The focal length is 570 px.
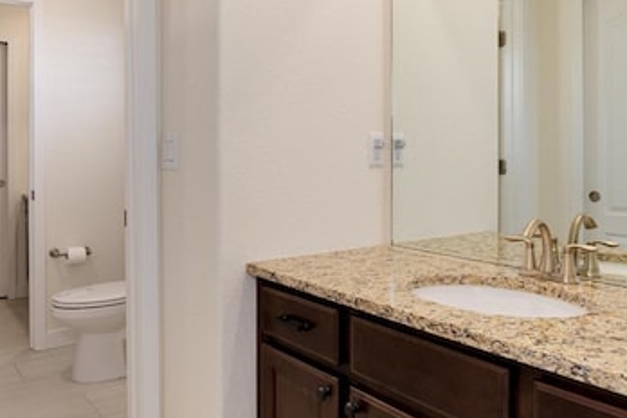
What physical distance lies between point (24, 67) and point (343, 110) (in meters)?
3.57

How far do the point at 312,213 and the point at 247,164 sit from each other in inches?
11.9

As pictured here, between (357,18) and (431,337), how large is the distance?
1.21 meters

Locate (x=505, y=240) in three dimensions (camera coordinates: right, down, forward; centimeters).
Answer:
(59, 9, 184)

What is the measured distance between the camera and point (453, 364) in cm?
119

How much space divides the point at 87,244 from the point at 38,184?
1.68ft

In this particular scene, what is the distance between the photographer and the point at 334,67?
1.95 meters

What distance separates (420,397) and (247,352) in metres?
0.70

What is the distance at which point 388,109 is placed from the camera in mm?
2105

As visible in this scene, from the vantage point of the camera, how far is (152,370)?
2.07 m

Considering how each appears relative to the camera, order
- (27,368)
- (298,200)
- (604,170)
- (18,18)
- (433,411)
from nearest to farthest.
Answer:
(433,411), (604,170), (298,200), (27,368), (18,18)

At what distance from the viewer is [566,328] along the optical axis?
1151 millimetres

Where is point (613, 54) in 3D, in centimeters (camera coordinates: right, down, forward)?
(79, -41, 155)

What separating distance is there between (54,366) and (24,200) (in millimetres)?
1929

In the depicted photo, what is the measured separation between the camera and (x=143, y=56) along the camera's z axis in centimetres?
194

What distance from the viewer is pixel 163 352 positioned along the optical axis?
82.0 inches

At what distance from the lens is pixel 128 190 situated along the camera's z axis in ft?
6.70

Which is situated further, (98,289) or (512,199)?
(98,289)

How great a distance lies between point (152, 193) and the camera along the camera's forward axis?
200cm

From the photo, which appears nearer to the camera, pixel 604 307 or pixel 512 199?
pixel 604 307

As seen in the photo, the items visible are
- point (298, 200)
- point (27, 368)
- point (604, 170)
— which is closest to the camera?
point (604, 170)

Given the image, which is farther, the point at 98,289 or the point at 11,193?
the point at 11,193

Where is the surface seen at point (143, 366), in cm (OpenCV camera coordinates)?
(-62, 56, 207)
